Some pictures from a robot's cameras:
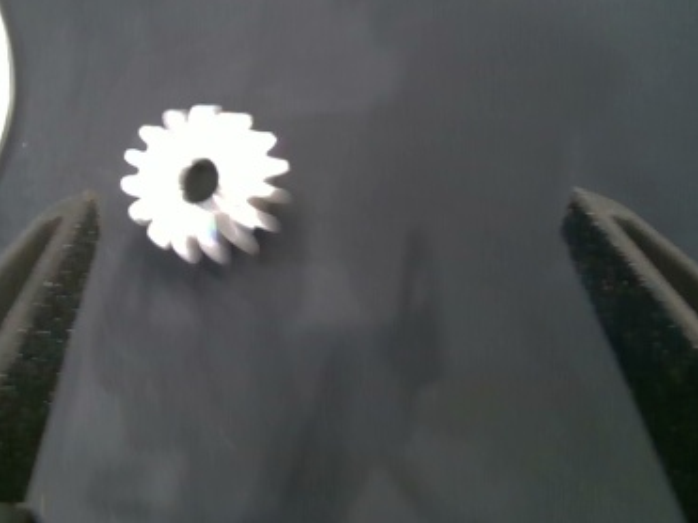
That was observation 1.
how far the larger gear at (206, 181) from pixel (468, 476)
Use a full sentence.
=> The larger gear at (206, 181) and pixel (468, 476) sit about 14.9 centimeters from each other.
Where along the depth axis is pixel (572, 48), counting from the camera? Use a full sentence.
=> Pixel (572, 48) appears at a camera distance of 23.4 centimeters.
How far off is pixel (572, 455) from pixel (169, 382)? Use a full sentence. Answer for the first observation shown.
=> The straight-line distance between pixel (169, 382) and pixel (572, 455) is 15.6 centimeters.
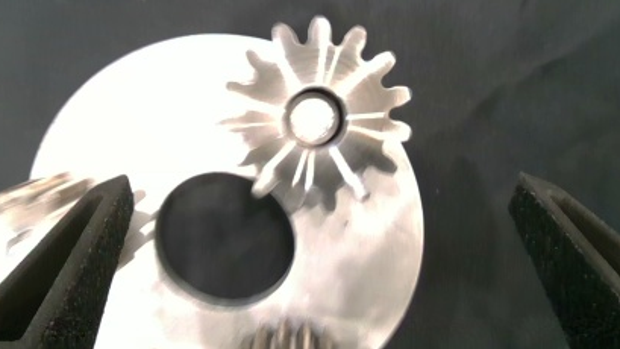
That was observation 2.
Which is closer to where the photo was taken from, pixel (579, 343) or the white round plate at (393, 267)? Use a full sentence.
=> Between the white round plate at (393, 267) and pixel (579, 343), the nearer to the camera turns out to be pixel (579, 343).
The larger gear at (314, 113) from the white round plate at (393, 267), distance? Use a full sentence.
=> Between the larger gear at (314, 113) and the white round plate at (393, 267), the distance is 6.5 centimeters.
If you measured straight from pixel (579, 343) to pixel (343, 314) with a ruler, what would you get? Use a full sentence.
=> Going straight from pixel (579, 343) to pixel (343, 314) covers 8.7 centimeters.
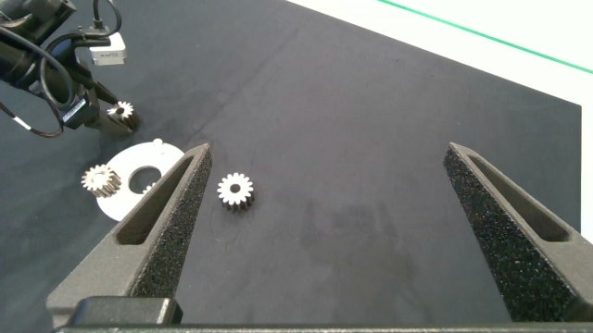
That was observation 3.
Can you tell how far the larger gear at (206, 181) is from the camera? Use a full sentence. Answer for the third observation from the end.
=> The larger gear at (206, 181) is at a depth of 19.8 centimeters.
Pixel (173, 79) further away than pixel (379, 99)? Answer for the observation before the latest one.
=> yes
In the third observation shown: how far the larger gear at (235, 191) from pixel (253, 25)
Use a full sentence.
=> A straight line from the larger gear at (235, 191) to pixel (253, 25) would be 42.9 centimeters long.
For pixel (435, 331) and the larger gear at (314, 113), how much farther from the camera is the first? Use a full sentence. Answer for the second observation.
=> The camera's distance to pixel (435, 331) is greater than its distance to the larger gear at (314, 113) by 4.3 centimeters.
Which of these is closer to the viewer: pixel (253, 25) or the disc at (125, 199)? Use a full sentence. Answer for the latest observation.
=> Comparing how far pixel (253, 25) and the disc at (125, 199) are from the camera, the nearer is the disc at (125, 199).
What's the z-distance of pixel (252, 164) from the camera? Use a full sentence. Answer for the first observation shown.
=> Seen from the camera, pixel (252, 164) lies at a depth of 19.2 centimeters.
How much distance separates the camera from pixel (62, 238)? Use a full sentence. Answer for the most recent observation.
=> In camera coordinates, pixel (62, 238) has a depth of 41.3 centimeters.
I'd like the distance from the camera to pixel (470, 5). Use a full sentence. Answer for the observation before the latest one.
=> Pixel (470, 5) appears at a camera distance of 16.2 centimeters.
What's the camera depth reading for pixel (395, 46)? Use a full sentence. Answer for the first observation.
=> Pixel (395, 46) lies at roughly 22.3 centimeters from the camera.
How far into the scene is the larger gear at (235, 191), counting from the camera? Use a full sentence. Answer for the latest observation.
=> The distance from the camera to the larger gear at (235, 191) is 45.0 centimeters.
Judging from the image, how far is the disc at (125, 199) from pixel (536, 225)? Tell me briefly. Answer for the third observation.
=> Straight-line distance, the disc at (125, 199) to pixel (536, 225): 48.2 centimeters.
